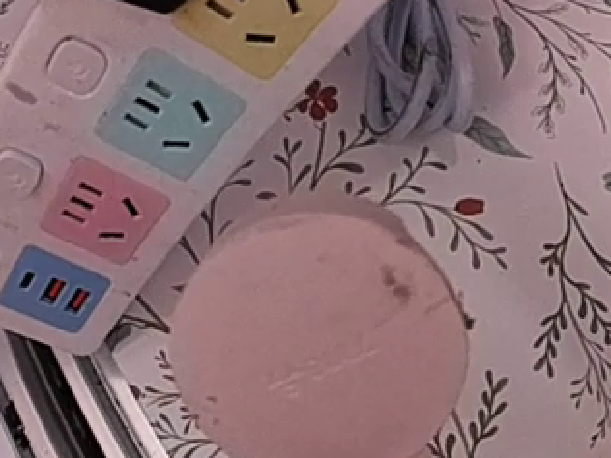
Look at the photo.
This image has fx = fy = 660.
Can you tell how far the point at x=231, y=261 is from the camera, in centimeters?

7.7 cm, roughly.

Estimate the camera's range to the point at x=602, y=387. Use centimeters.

Around 21.8 cm.

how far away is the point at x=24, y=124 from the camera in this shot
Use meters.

Somewhere near 0.180 m.

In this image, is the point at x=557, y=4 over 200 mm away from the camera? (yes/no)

yes

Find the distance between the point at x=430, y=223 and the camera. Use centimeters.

Its depth is about 25.5 cm.

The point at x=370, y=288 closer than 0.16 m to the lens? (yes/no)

yes

